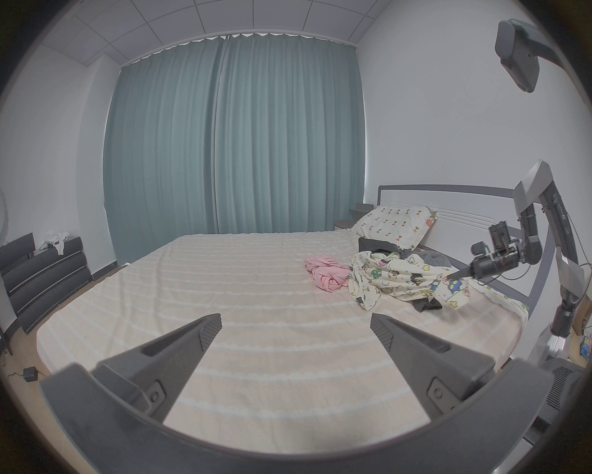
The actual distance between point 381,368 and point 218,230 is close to 173 cm.
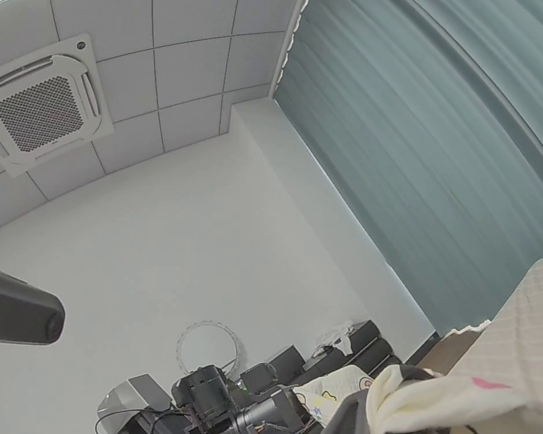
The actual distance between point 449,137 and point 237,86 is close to 203 cm.
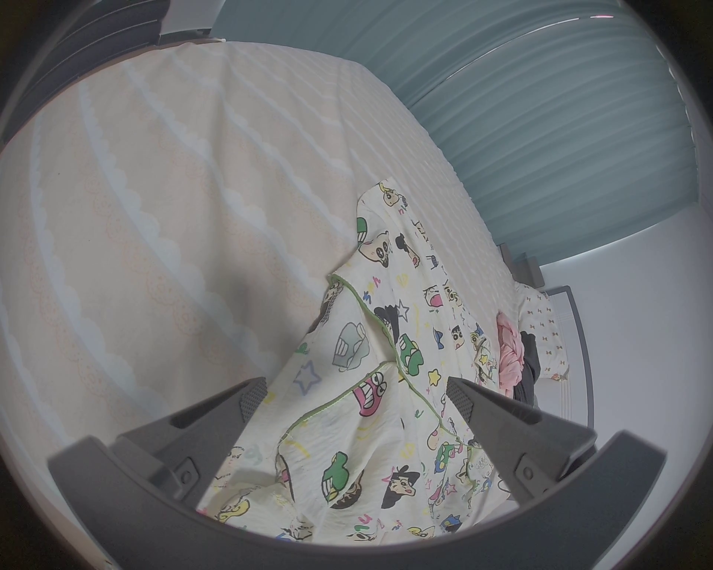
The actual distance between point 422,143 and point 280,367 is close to 86 cm.
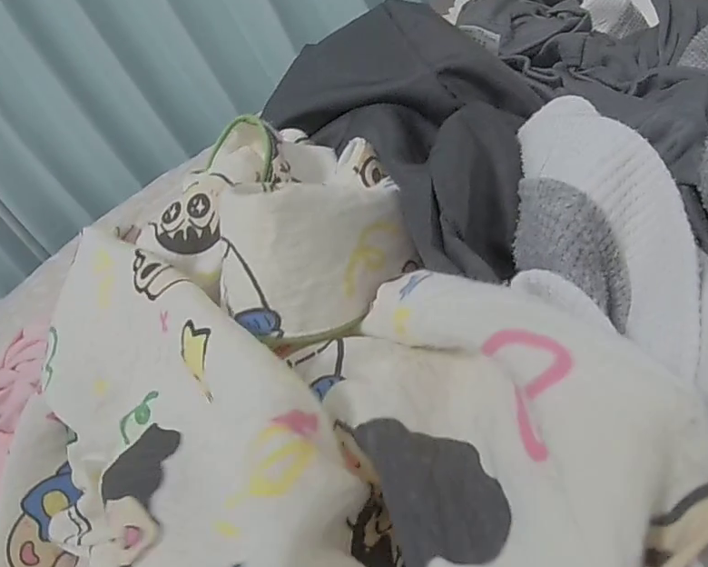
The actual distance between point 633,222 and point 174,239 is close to 16 cm.
